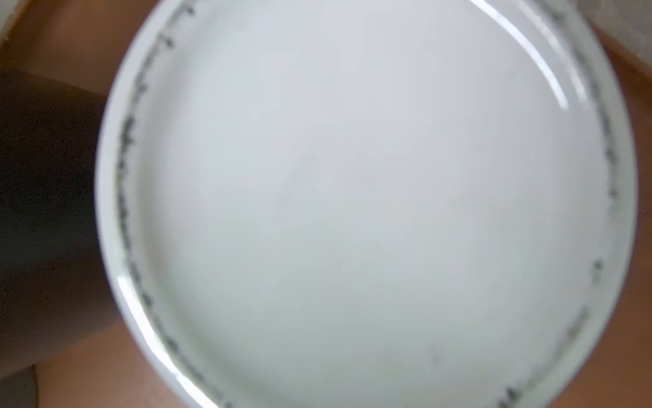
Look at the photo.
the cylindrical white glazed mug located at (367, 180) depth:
63 millimetres
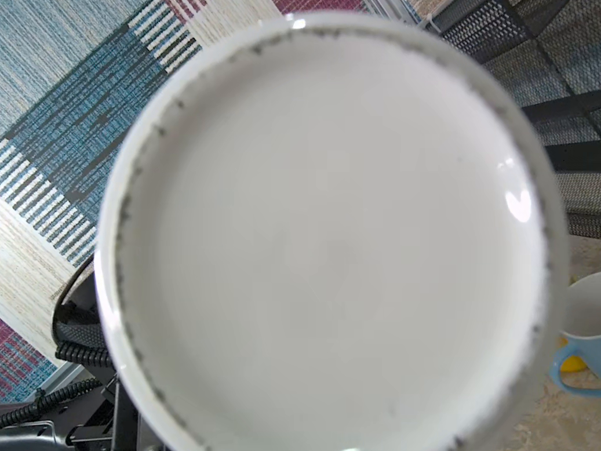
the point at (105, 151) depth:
683 millimetres
